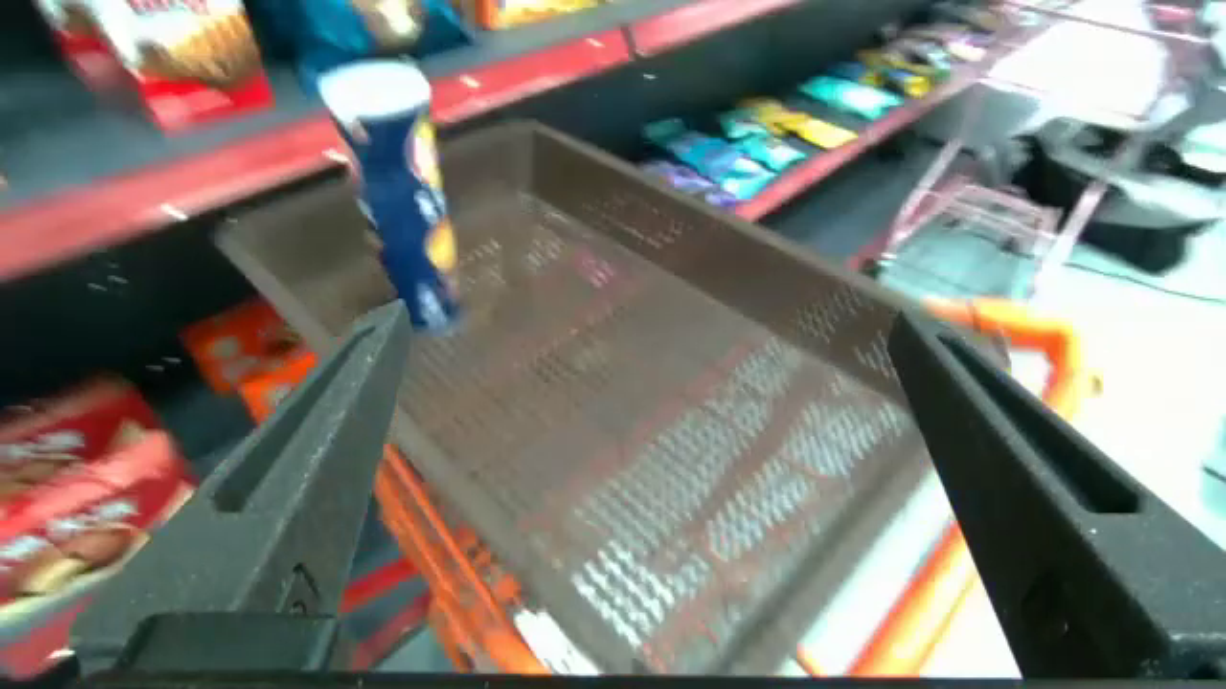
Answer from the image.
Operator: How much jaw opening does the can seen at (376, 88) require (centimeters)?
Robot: 5.9 centimeters
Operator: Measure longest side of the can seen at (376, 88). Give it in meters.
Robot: 0.200 meters
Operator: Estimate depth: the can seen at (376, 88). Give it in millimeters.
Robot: 408 millimeters
